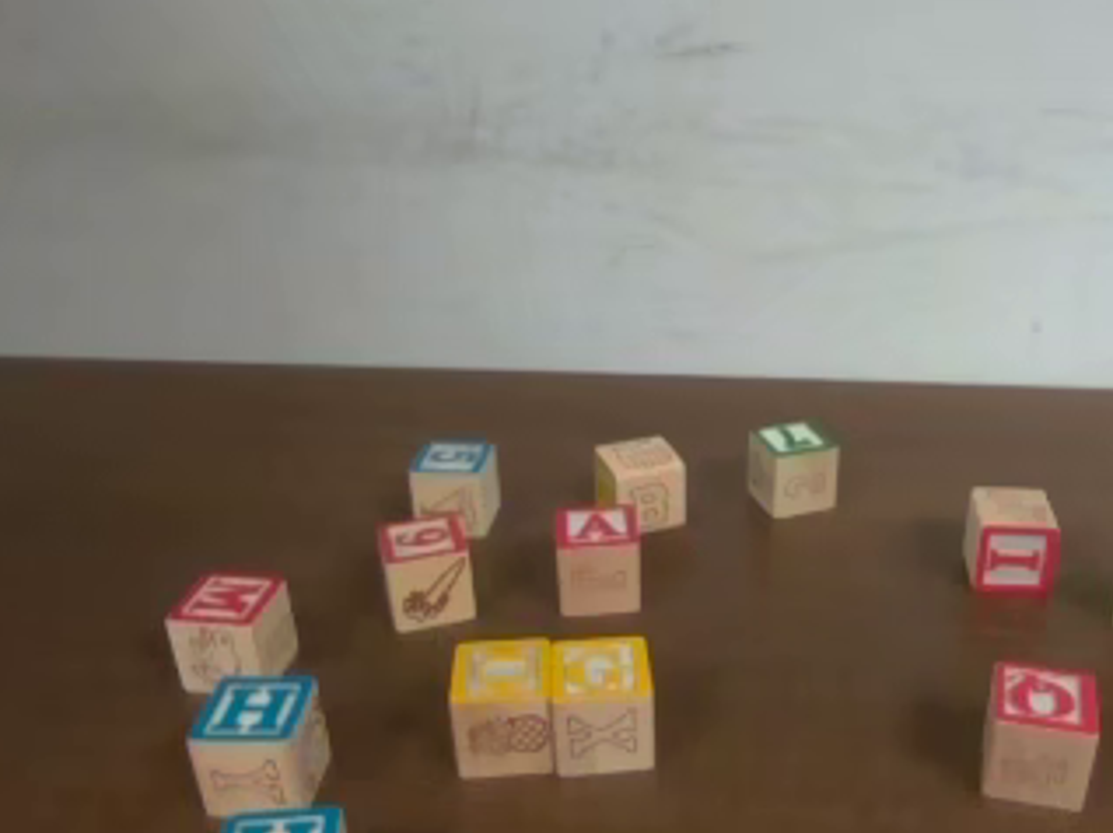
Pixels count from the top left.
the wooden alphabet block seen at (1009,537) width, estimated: 3.6 cm
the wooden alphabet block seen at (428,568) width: 3.2 cm
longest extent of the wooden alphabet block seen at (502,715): 4.1 cm
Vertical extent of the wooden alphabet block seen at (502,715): 3.4 cm
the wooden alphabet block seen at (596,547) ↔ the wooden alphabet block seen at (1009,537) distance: 16.1 cm
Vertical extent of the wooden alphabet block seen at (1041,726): 3.0 cm
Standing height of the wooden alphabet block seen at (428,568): 2.9 cm
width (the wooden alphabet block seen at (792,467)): 3.9 cm
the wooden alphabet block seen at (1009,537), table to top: 3.1 cm
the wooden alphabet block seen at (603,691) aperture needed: 3.0 cm
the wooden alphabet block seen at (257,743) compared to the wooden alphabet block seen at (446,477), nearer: the wooden alphabet block seen at (257,743)
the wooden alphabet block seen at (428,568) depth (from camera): 42.6 cm
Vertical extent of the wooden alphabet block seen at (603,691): 3.4 cm
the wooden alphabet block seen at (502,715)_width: 2.8 cm
